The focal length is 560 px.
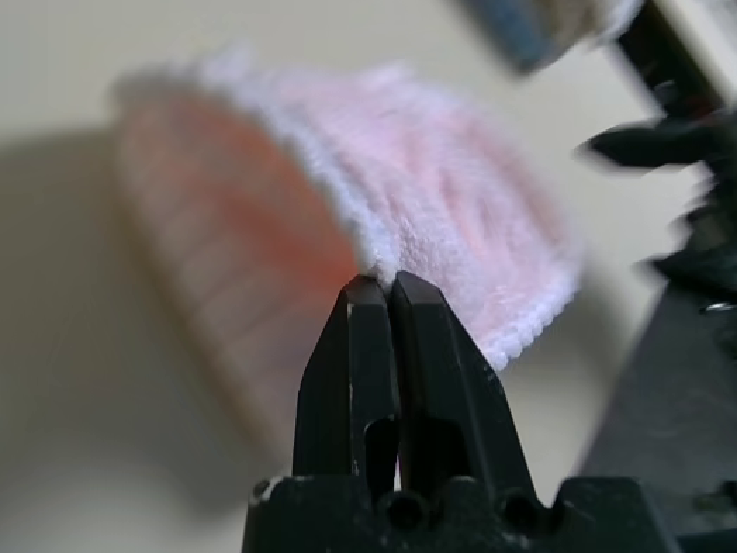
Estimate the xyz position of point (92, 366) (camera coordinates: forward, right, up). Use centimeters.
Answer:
(15.9, -8.1, -2.6)

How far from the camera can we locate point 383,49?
1.048 feet

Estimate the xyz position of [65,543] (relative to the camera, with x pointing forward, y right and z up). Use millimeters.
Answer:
(139, -77, -68)

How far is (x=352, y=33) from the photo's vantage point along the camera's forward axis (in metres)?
0.306

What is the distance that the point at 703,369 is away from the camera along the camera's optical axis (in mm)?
2028

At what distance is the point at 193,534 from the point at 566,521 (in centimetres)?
13.0

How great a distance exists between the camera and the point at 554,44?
0.404m

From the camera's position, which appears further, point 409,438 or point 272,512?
point 409,438

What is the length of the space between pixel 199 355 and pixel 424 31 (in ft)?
0.890

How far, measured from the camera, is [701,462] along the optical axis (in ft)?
5.804

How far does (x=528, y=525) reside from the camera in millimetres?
67

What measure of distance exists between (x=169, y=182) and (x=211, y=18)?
0.118 metres

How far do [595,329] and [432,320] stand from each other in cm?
27.8

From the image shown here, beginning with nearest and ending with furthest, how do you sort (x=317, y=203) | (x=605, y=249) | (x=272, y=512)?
(x=272, y=512) < (x=317, y=203) < (x=605, y=249)

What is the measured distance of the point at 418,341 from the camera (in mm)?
99

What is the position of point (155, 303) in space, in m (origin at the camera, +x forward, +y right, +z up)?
(0.177, -0.069, -0.009)

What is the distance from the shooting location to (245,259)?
15.3 centimetres

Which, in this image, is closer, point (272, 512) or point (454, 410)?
point (272, 512)

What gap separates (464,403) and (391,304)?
0.033 m

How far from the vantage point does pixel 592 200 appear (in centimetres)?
41.9

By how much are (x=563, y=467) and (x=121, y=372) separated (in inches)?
8.47

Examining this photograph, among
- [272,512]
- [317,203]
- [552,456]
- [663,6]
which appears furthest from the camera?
[663,6]

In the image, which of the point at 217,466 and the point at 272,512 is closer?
the point at 272,512
